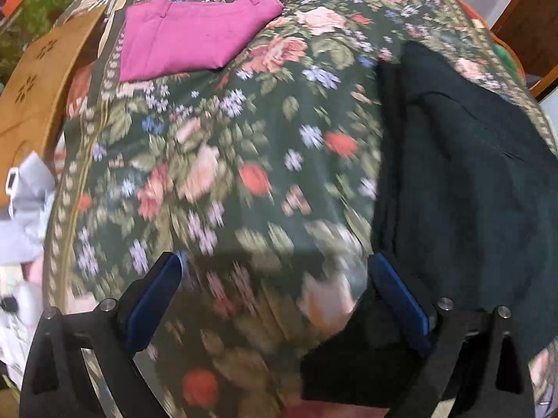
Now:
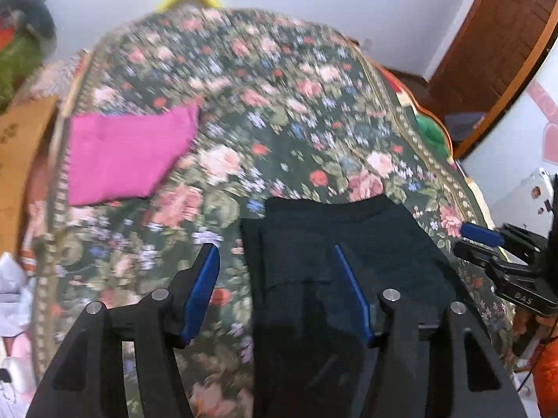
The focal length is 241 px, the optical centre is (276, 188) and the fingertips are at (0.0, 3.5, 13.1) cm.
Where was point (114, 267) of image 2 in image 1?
[175, 135]
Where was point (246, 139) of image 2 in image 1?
[344, 8]
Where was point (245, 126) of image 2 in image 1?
out of view
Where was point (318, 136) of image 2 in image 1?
[412, 25]
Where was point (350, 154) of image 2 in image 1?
[444, 49]
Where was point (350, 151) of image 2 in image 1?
[445, 46]
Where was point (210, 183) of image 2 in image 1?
[313, 34]
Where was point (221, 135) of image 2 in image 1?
[317, 1]
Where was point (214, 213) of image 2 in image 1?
[325, 56]
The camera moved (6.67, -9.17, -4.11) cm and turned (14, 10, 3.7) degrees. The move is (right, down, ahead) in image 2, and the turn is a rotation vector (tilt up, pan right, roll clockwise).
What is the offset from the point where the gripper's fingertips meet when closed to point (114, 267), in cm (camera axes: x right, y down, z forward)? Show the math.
Match in image 1: (175, 135)
Lens distortion: too large to triangulate
Depth: about 24.4 cm
Right of the camera: about -20.6 cm
Down from the camera: about 10.1 cm
From the fingertips = (right, down, depth) - fingertips = (-20.6, 10.1, 24.4) - (0.0, 3.5, 13.1) = (-20.6, 6.6, 11.3) cm
Between the fingers? no
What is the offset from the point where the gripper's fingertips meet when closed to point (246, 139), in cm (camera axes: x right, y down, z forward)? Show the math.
Match in image 1: (344, 8)
Lens distortion: too large to triangulate
Depth: about 31.5 cm
Right of the camera = (x - centre x) * depth / focal length = (246 - 276) * 31.5 / 241 = -3.9 cm
Down from the camera = (y - centre y) * depth / focal length = (139 - 188) * 31.5 / 241 = -6.4 cm
From the fingertips = (right, down, depth) - fingertips = (-3.9, -6.4, 31.5) - (0.0, 3.5, 13.1) = (-3.9, -9.9, 18.4) cm
Between the fingers? no
